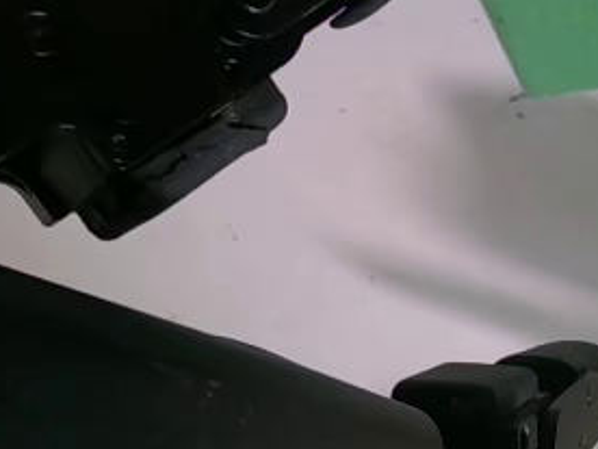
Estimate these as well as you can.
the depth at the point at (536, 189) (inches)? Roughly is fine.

About 12 inches.

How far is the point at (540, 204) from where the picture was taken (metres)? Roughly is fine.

I'd estimate 0.31 metres.

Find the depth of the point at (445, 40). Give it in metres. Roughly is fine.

It's 0.29 metres away.

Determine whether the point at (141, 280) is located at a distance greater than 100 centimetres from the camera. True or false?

false

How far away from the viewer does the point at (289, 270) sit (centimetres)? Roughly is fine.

47 centimetres.

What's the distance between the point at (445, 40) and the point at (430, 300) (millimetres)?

They're about 157 millimetres apart.

